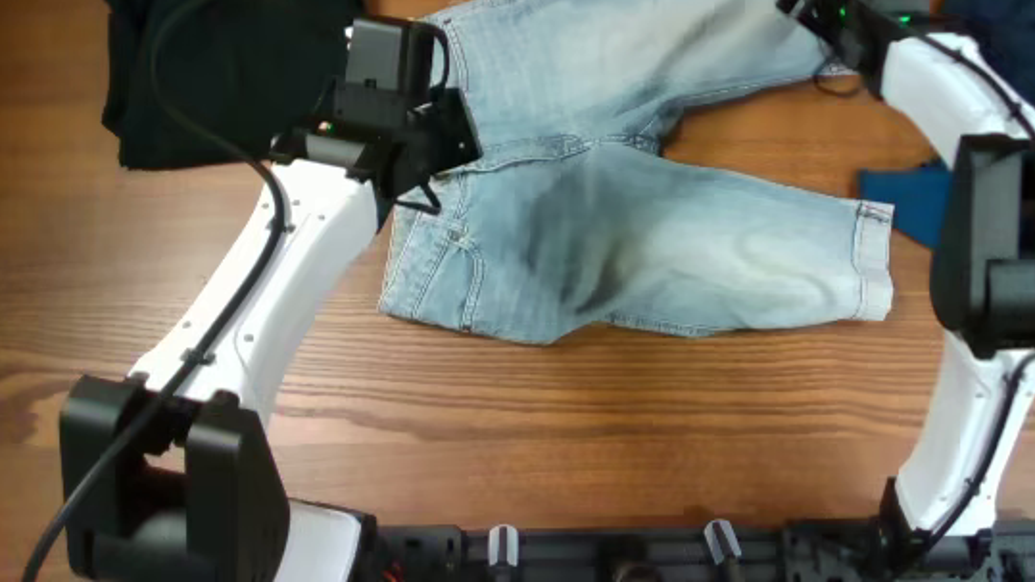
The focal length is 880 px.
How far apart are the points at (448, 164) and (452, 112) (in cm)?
4.4
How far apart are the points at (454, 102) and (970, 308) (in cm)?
42.9
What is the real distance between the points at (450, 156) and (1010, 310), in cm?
44.5
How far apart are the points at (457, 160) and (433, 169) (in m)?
0.023
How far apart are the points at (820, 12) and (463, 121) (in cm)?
38.5
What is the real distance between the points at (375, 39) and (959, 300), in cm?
42.4
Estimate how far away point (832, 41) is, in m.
0.884
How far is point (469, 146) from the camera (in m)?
0.742
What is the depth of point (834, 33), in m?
0.859
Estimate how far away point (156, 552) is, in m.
0.434
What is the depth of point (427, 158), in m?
0.693
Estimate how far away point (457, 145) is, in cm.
74.2
